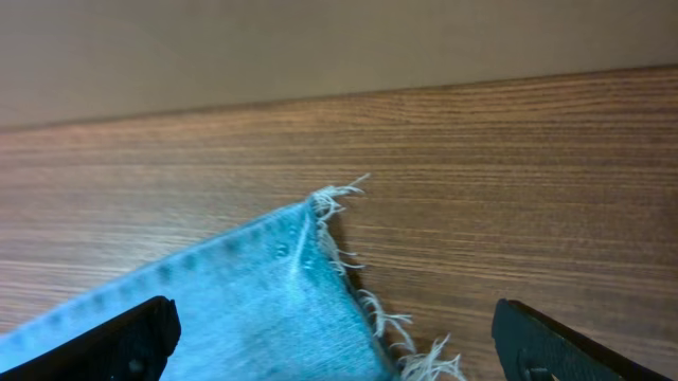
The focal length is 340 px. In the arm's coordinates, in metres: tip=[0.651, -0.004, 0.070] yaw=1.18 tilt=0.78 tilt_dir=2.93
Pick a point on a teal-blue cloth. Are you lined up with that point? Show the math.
Teal-blue cloth: pixel (273, 318)
Going straight down, the gripper lands at: (363, 312)
Offset right in the picture: about -0.044 m
Offset up in the picture: about -0.003 m
Picture right, in the arm's axes = (cos(yaw), sin(yaw)) = (cos(1.18), sin(1.18)) = (0.381, 0.925)
Picture up, in the arm's axes = (-sin(yaw), cos(yaw)) = (-0.925, 0.381)
Move = offset right * picture right + offset up * picture up = -0.044 * (0.381, 0.925) + (-0.003) * (-0.925, 0.381) = (-0.014, -0.042) m
Goal = tip + move = (0.651, -0.004) + (-0.014, -0.042) = (0.637, -0.046) m
Distance to move = sqrt((-0.014)^2 + (-0.042)^2) = 0.044 m
Lined up (within 0.02 m)? 0.044 >= 0.02, so no
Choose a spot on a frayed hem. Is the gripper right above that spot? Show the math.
Frayed hem: pixel (420, 361)
Going straight down, the gripper lands at: (363, 312)
Offset right in the picture: about 0.026 m
Offset up in the picture: about -0.021 m
Picture right, in the arm's axes = (cos(yaw), sin(yaw)) = (cos(1.18), sin(1.18)) = (0.381, 0.925)
Picture up, in the arm's axes = (-sin(yaw), cos(yaw)) = (-0.925, 0.381)
Move = offset right * picture right + offset up * picture up = 0.026 * (0.381, 0.925) + (-0.021) * (-0.925, 0.381) = (0.029, 0.016) m
Goal = tip + move = (0.651, -0.004) + (0.029, 0.016) = (0.680, 0.012) m
Distance to move = sqrt(0.029^2 + 0.016^2) = 0.033 m
Lined up (within 0.02 m)? 0.033 >= 0.02, so no
